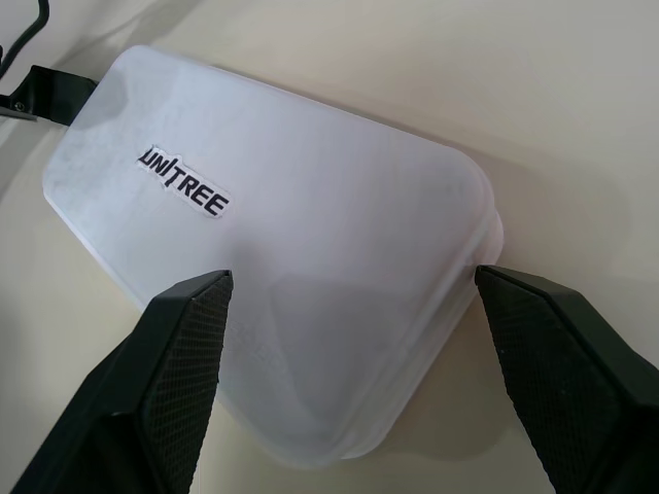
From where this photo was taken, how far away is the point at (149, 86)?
roughly 7 inches

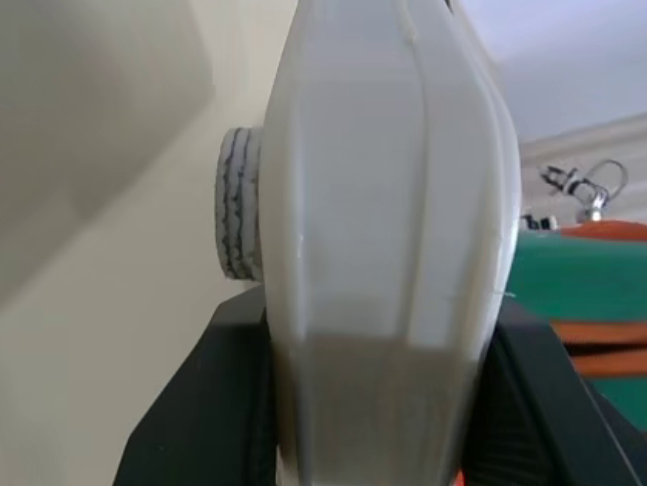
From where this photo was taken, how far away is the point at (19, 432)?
roughly 5 inches

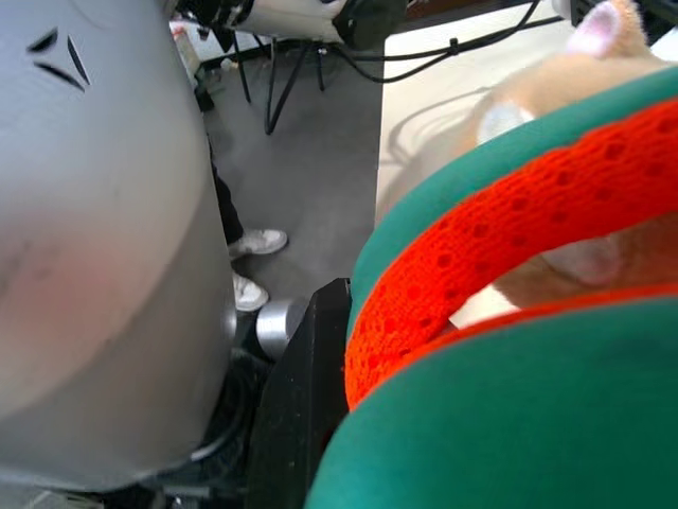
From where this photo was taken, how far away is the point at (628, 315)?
roughly 2 inches

